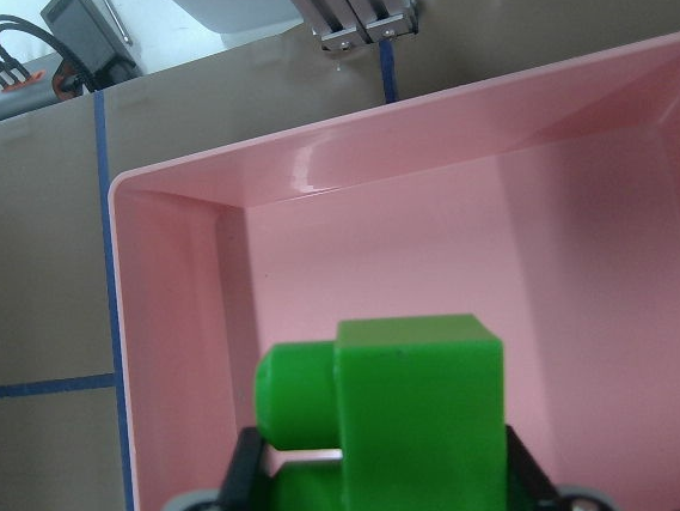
How far away from the viewer does the point at column 250, row 181 sit? Use cm.
35.4
Tell me if the point at column 418, row 359 is nearer to the camera than 6 cm. (yes/no)
no
From the camera's point of view, is the point at column 486, row 391 or the point at column 286, row 79 farther away?
point at column 286, row 79
From the camera, how far is the point at column 475, row 347? Use cm.
12.9
What's the depth to the point at column 191, row 311? Use cm.
38.2
